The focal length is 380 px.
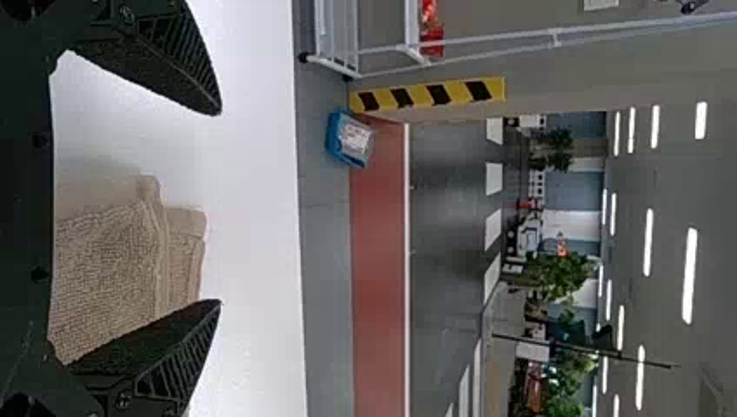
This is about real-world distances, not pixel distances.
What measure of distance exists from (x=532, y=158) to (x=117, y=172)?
49.386ft

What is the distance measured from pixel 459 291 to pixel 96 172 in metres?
4.79

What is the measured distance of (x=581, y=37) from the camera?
1477 millimetres

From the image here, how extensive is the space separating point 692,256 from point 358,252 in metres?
4.95

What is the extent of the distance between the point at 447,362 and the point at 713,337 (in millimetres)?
2977

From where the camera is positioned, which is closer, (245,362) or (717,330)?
(245,362)

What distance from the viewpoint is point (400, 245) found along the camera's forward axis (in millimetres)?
2871

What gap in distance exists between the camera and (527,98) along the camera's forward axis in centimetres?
173.8

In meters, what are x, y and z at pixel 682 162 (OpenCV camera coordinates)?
(4.528, -0.644, 5.382)

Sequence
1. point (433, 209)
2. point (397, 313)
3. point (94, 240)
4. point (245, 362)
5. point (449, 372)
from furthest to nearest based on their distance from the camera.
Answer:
1. point (449, 372)
2. point (433, 209)
3. point (397, 313)
4. point (245, 362)
5. point (94, 240)

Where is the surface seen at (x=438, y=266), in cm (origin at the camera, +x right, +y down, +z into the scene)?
(71.0, 60.5, 381.1)

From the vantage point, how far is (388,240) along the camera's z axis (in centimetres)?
264.0

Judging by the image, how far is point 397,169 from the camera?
9.026 ft

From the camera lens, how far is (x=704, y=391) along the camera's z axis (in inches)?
170.17

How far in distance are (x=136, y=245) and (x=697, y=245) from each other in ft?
20.50

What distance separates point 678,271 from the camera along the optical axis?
5.37m

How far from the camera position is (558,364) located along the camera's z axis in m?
11.75

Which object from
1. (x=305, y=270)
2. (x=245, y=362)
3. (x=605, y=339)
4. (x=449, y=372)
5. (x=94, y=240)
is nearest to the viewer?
(x=94, y=240)

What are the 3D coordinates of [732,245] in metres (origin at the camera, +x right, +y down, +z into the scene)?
(3.751, 0.402, 3.849)

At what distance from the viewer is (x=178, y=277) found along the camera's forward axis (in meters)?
0.24

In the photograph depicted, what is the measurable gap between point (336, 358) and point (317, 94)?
1378 millimetres

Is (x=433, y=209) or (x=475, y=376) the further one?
(x=475, y=376)

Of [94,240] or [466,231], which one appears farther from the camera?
[466,231]
